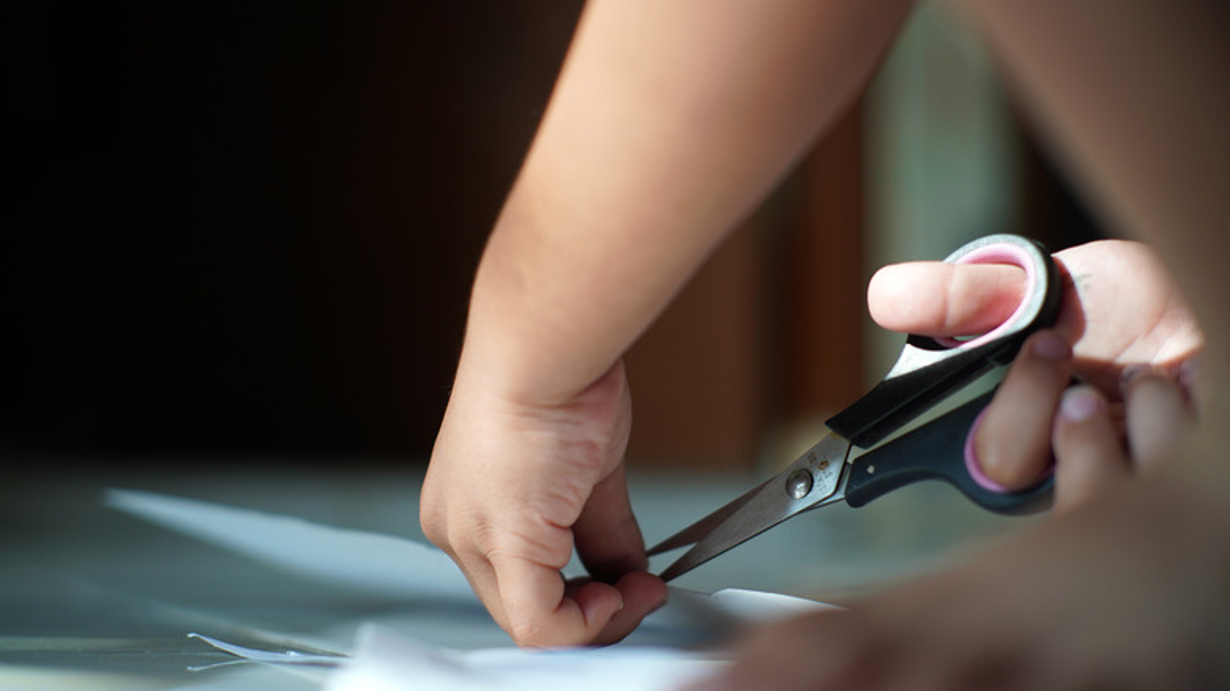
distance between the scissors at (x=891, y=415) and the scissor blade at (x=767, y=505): 5.2 centimetres
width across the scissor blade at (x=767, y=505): 1.3 centimetres
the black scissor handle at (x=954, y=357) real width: 3.6 centimetres
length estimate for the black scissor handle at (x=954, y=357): 8.2 centimetres
